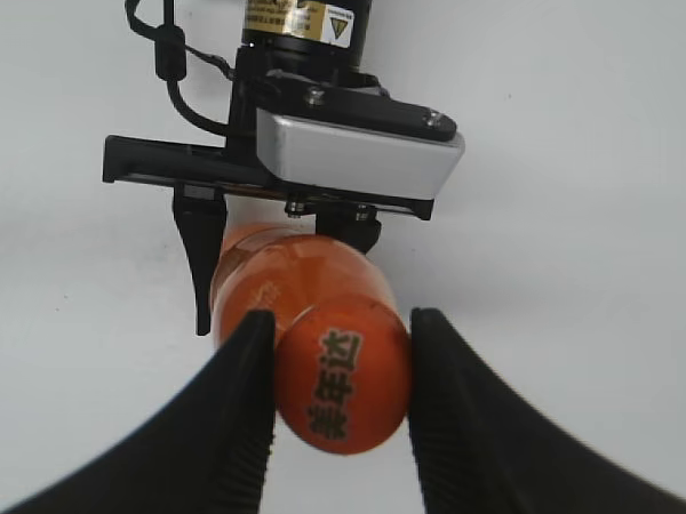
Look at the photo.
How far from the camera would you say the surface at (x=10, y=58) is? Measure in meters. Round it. It's about 0.35 meters away.
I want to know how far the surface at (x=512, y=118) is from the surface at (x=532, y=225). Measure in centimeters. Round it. That's roughly 9 centimeters.
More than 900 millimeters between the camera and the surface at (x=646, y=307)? No
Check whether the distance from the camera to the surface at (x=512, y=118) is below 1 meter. Yes
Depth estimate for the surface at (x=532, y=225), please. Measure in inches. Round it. The depth is 18 inches.
